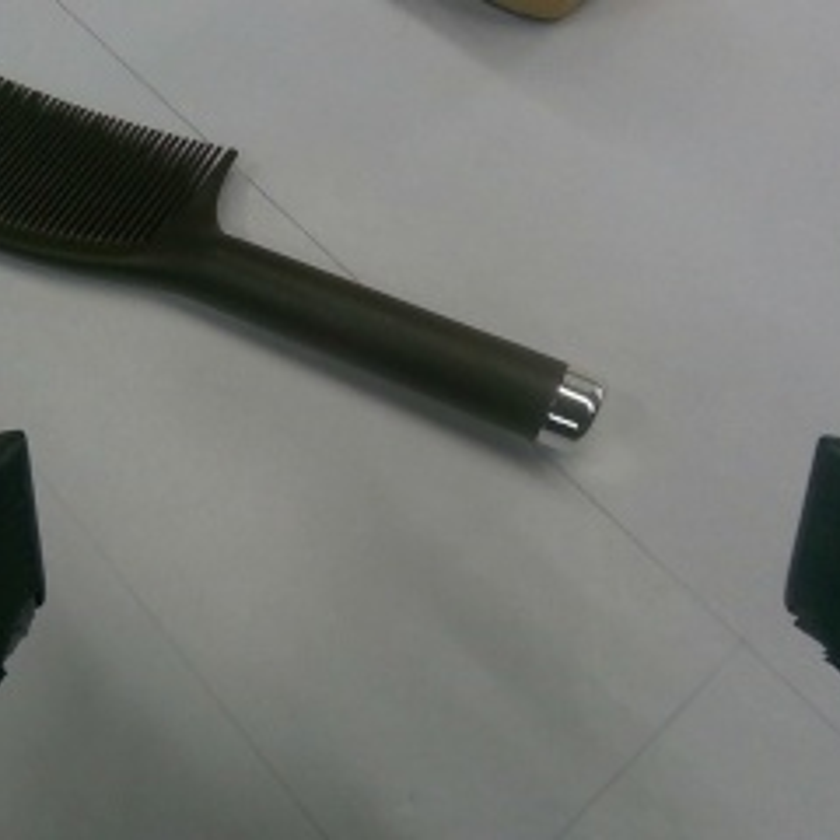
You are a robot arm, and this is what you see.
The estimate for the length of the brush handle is 4.1 in.
